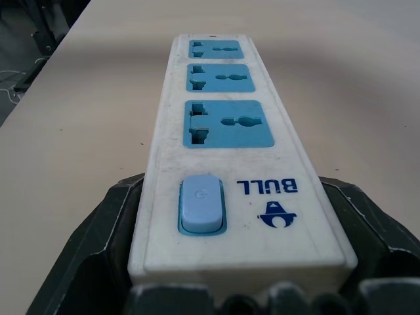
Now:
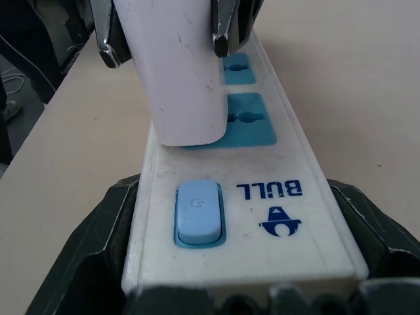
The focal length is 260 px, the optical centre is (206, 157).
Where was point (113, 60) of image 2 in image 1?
moved
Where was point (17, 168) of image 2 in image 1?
out of view
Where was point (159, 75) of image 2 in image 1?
moved
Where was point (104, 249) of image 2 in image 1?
on the gripper
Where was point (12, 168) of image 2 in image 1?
out of view
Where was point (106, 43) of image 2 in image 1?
moved
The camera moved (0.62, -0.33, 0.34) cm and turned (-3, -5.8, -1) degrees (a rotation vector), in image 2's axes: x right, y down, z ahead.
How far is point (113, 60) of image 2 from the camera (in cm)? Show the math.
In image 1: it moved, so can't triangulate
Estimated depth ~ 6.9 cm
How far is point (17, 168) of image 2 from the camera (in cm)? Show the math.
In image 1: out of view, so can't triangulate
Estimated depth ~ 13.4 cm
